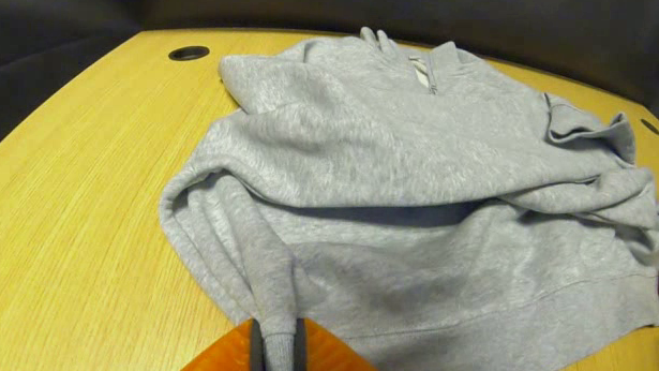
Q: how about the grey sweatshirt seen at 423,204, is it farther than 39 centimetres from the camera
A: No.
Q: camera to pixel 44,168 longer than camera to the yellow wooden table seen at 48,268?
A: Yes.
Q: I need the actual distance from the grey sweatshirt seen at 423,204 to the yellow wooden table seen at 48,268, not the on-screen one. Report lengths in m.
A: It's about 0.214 metres.
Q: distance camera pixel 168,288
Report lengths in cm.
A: Estimated at 15.0 centimetres.
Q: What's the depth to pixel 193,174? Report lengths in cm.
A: About 18.7 centimetres.
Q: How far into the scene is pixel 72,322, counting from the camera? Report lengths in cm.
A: I'd say 12.1 centimetres.
